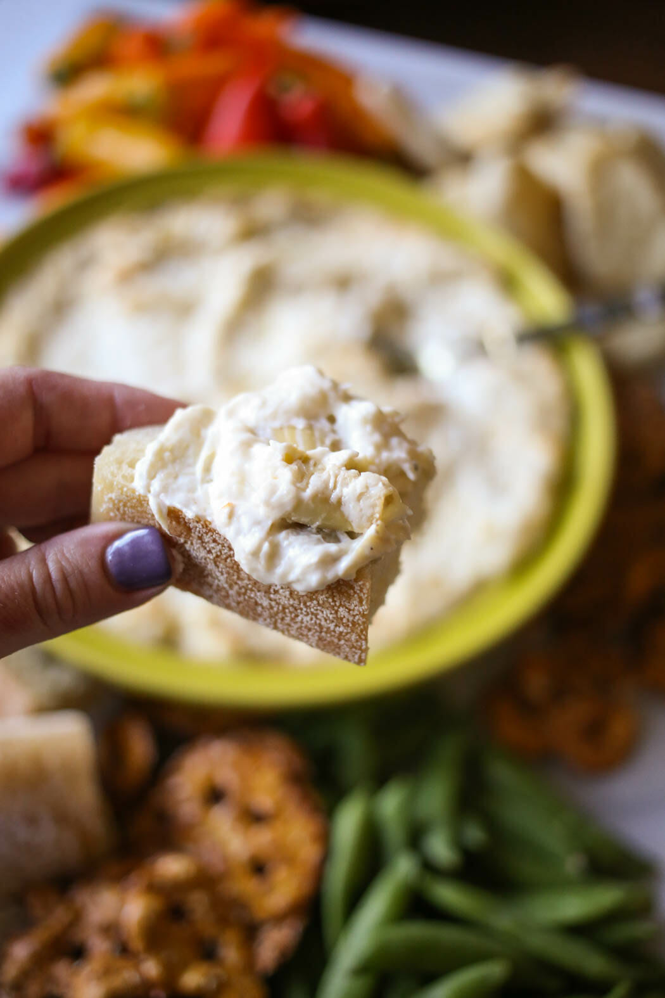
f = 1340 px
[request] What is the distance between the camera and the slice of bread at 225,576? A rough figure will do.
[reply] Somewhere near 26 cm.
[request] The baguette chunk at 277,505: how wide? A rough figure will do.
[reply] About 5 cm across.
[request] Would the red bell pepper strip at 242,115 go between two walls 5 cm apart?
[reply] yep
